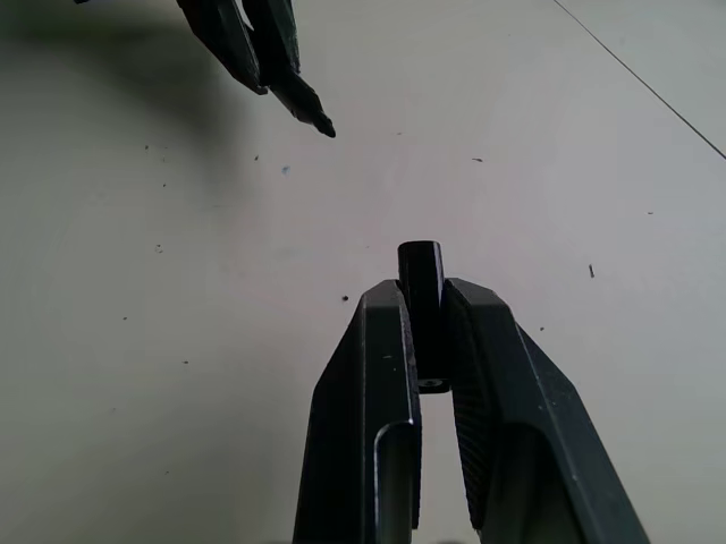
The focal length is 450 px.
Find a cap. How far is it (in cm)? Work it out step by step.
Location: (422, 281)
Endpoints: (418, 240), (431, 392)
Apparent size = √((431 - 418)² + (392 - 240)²) = 153 px
Actual size ≈ 3.2 cm
Depth = focal length × actual size / apparent size = 450 × 3.2 / 153 = 9.4 cm
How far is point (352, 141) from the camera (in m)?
0.20
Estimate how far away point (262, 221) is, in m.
0.16
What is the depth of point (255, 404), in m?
0.12
